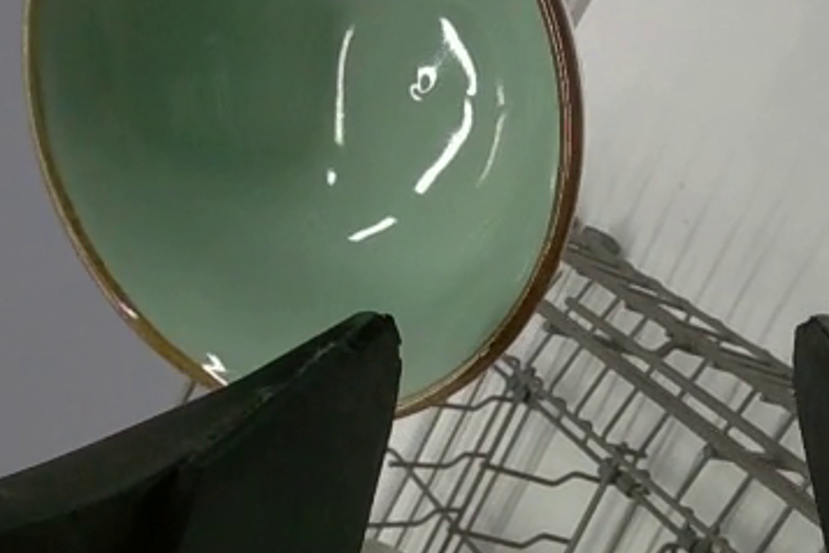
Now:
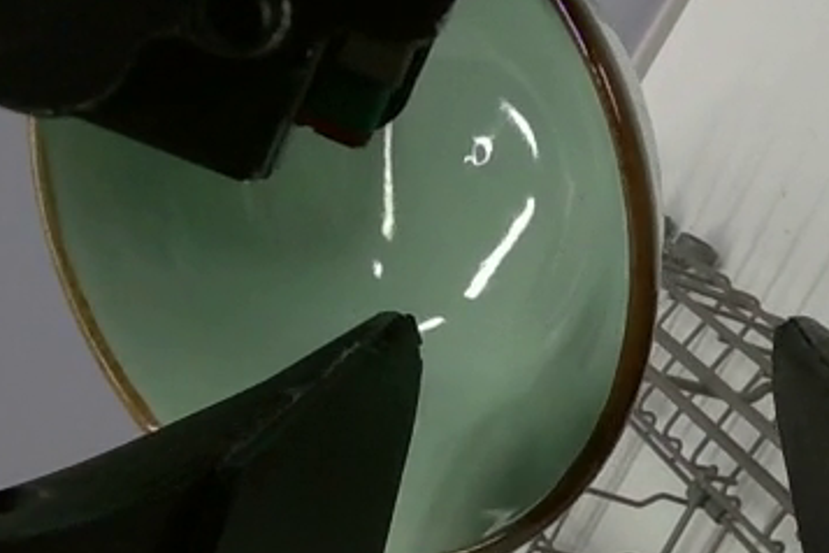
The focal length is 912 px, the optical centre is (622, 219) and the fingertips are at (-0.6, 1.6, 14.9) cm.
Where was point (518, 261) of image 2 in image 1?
[454, 175]
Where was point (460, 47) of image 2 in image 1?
out of view
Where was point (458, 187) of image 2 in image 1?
[403, 110]
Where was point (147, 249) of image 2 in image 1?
[127, 150]
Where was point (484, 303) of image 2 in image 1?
[425, 204]
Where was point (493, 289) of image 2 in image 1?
[432, 194]
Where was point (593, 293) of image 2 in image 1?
[519, 209]
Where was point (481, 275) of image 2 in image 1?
[422, 180]
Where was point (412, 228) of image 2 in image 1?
[361, 145]
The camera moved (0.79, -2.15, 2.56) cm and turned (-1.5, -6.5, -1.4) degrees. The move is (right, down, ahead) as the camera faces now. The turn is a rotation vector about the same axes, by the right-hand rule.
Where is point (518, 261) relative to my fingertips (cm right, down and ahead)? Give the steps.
Same point in image 1: (454, 175)
Lens distortion: small
Without the rotation = (454, 175) rotated by (1.5, 6.5, 1.4) degrees = (560, 149)
Disparity in y = 149 - 261 = -112 px
Pixels from centre = 149 - 219 = -70 px
Depth = (focal length * move down - pixels from centre * move ahead) / disparity = (912 * (-2.15) - (-70) * 2.56) / (-112) = (-1960.8 - (-179.2)) / (-112) = -1781.6 / (-112) = 15.9 cm
Right of the camera = (x - centre x) * depth / focal length = (518 - 622) * 15.9 / 912 = -1.8 cm
Down from the camera = (y - centre y) * depth / focal length = (261 - 219) * 15.9 / 912 = 0.7 cm
From the fingertips = (right, down, depth) - fingertips = (-1.8, 0.7, 15.9) - (-0.6, 1.6, 14.9) = (-1.2, -0.9, 1.0) cm
Between the fingers? maybe
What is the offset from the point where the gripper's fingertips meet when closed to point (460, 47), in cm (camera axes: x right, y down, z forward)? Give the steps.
Same point in image 1: out of view, so can't triangulate
Depth by eye ~ 15.9 cm
Right of the camera = (x - centre x) * depth / focal length = (460 - 622) * 15.9 / 912 = -2.8 cm
Down from the camera = (y - centre y) * depth / focal length = (47 - 219) * 15.9 / 912 = -3.0 cm
From the fingertips = (right, down, depth) - fingertips = (-2.8, -3.0, 15.9) - (-0.6, 1.6, 14.9) = (-2.2, -4.6, 1.0) cm
Between the fingers? no
